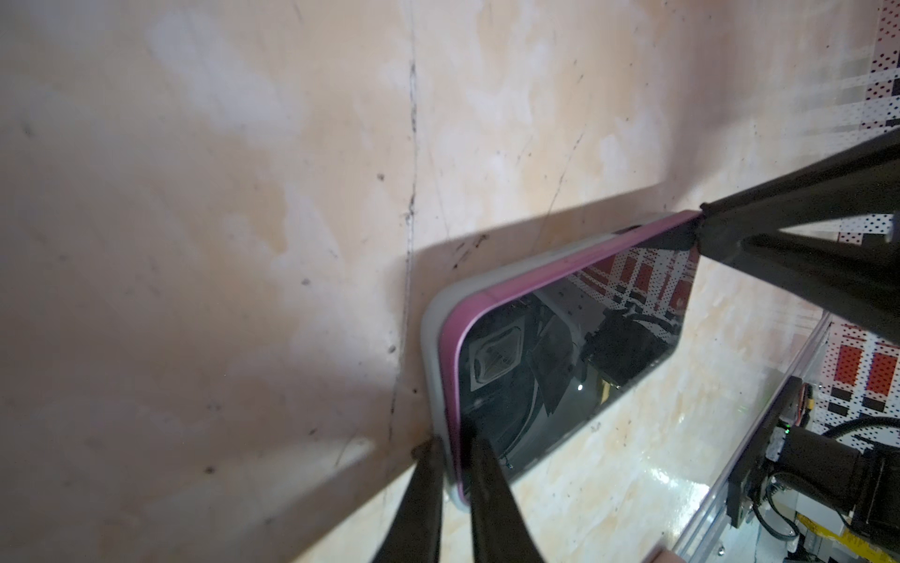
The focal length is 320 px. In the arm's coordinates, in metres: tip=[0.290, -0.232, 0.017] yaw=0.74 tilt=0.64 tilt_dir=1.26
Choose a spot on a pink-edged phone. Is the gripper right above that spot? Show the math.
Pink-edged phone: at (560, 365)
Going straight down, the gripper lands at: (454, 461)
Offset right in the picture ≈ 0.040 m
Offset up in the picture ≈ 0.020 m
Picture right, in the arm's axes = (cos(yaw), sin(yaw)) = (cos(0.74), sin(0.74)) = (0.738, 0.674)
Picture up, in the arm's axes = (-sin(yaw), cos(yaw)) = (-0.674, 0.738)
Move = offset right * picture right + offset up * picture up = 0.040 * (0.738, 0.674) + 0.020 * (-0.674, 0.738) = (0.016, 0.042) m
Target = tip + move = (0.290, -0.232) + (0.016, 0.042) = (0.306, -0.190) m
Length of the move = sqrt(0.016^2 + 0.042^2) = 0.045 m
Lined up (within 0.02 m)? 0.045 >= 0.02, so no
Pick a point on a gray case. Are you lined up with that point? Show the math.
Gray case: at (431, 341)
Going straight down, the gripper lands at: (454, 461)
Offset right in the picture ≈ -0.006 m
Offset up in the picture ≈ 0.035 m
Picture right, in the arm's axes = (cos(yaw), sin(yaw)) = (cos(0.74), sin(0.74)) = (0.738, 0.674)
Picture up, in the arm's axes = (-sin(yaw), cos(yaw)) = (-0.674, 0.738)
Move = offset right * picture right + offset up * picture up = -0.006 * (0.738, 0.674) + 0.035 * (-0.674, 0.738) = (-0.028, 0.022) m
Target = tip + move = (0.290, -0.232) + (-0.028, 0.022) = (0.262, -0.210) m
Length of the move = sqrt((-0.028)^2 + 0.022^2) = 0.036 m
Lined up (within 0.02 m)? 0.036 >= 0.02, so no
